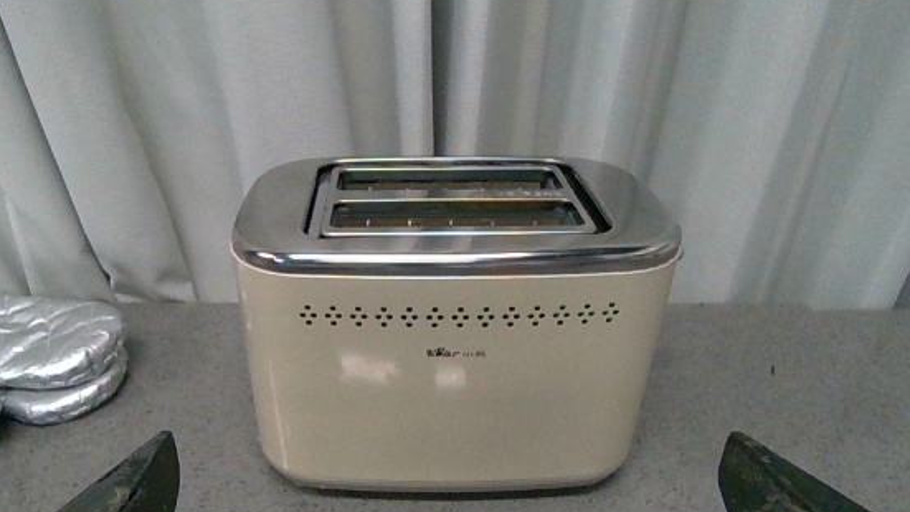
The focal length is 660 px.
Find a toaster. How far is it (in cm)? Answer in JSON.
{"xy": [456, 334], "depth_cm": 34.9}
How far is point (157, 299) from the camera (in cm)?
63.5
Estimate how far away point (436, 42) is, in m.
0.541
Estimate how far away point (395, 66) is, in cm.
53.7
